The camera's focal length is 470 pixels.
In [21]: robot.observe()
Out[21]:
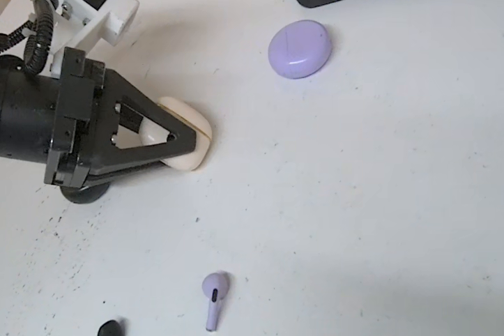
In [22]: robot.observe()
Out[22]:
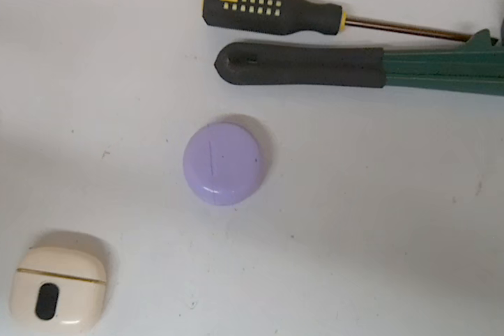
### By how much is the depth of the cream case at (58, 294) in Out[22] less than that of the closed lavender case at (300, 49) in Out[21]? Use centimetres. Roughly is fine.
10 cm

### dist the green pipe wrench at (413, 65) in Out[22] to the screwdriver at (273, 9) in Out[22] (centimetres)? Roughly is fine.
9 cm

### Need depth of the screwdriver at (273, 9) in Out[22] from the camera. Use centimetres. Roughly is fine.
30 cm

